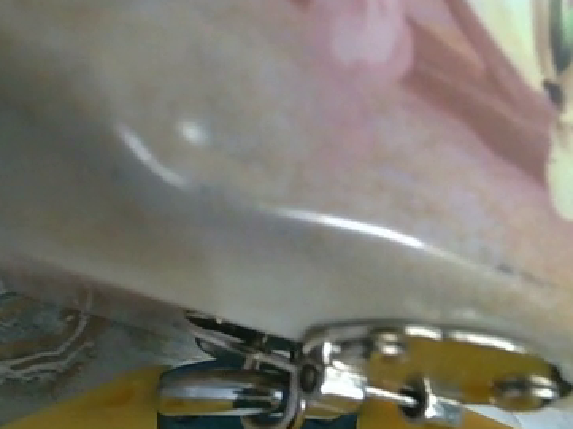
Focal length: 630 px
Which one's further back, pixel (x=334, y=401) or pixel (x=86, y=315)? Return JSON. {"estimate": "pixel (x=86, y=315)"}
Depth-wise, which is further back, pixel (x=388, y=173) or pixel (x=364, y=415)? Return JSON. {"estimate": "pixel (x=364, y=415)"}
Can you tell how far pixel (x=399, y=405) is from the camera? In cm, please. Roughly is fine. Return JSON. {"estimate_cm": 7}
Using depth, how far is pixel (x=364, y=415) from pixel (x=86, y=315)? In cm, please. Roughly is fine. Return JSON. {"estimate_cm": 5}
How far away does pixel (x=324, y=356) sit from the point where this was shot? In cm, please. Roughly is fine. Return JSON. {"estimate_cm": 7}
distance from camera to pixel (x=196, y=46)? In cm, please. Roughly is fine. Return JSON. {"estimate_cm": 5}
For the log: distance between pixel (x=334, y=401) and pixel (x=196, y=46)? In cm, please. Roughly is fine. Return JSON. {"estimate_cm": 4}
